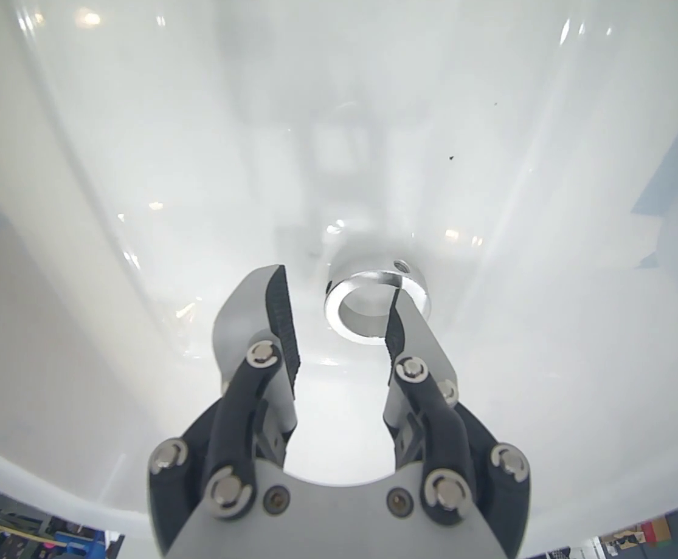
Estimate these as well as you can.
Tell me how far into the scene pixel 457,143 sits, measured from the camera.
Around 10 cm.
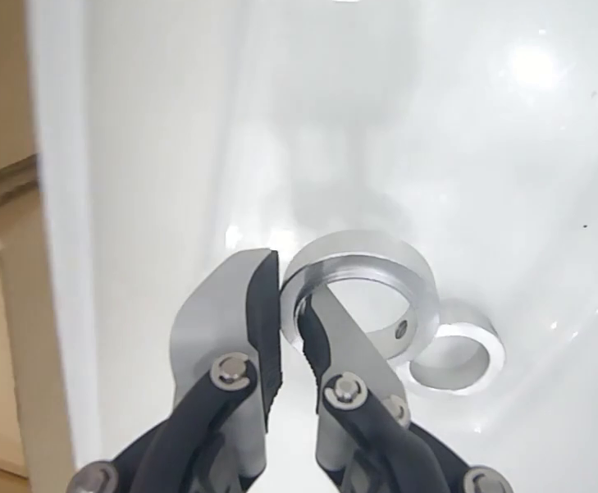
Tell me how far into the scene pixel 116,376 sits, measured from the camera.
Around 23 cm.
